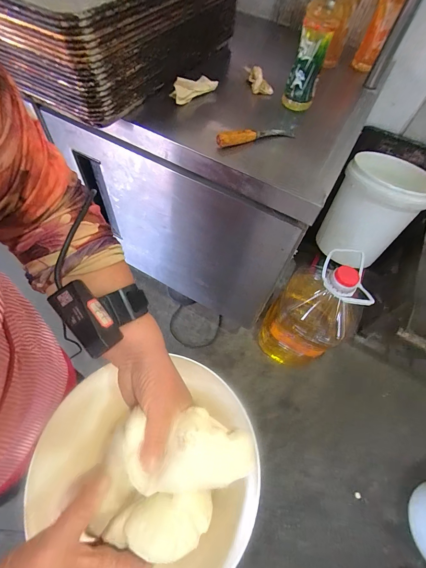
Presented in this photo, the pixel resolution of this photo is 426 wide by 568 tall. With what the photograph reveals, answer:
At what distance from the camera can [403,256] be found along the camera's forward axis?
1303 mm

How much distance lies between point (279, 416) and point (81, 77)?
1150 mm

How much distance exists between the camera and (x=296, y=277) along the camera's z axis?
3.381ft

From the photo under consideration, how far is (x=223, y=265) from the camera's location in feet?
2.629

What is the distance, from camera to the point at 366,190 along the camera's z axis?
0.975 metres

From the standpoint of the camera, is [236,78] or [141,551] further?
[236,78]

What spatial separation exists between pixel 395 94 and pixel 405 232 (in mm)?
547

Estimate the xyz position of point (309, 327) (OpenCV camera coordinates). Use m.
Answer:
(0.315, 0.144, 0.911)

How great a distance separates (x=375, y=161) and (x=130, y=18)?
987mm

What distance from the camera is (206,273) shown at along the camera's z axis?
0.881m

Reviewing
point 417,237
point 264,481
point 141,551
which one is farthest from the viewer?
point 417,237

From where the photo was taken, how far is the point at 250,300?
0.859m

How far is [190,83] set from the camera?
0.620m

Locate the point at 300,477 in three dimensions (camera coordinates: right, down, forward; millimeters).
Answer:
(303, 670, 961)

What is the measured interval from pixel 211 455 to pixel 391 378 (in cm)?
122.2

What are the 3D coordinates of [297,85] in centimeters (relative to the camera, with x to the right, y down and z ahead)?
(19.2, -45.3, 63.3)

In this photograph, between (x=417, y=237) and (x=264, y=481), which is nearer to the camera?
(x=264, y=481)

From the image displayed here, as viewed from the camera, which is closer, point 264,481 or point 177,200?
point 177,200

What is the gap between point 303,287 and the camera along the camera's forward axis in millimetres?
1069

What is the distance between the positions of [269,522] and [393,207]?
3.692 feet

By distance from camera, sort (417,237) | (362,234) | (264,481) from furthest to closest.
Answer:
(417,237) > (362,234) > (264,481)

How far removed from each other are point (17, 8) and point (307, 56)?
53.4 cm

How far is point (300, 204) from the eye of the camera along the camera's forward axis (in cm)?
52.4
